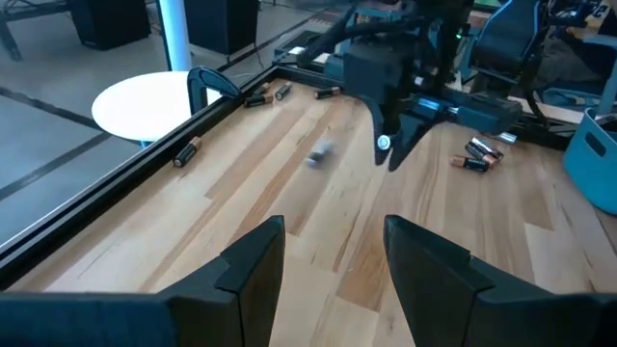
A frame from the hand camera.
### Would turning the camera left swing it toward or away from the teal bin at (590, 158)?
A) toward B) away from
B)

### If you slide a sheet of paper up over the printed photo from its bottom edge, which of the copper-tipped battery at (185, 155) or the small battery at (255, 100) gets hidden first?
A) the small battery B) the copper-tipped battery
B)

